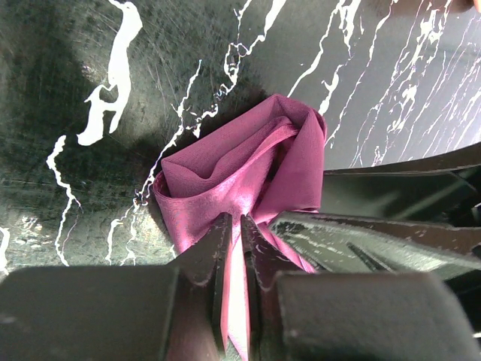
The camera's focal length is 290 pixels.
The lateral shift required before the jaws line up with the cloth seen at <258, 167> is 1.0 cm right.
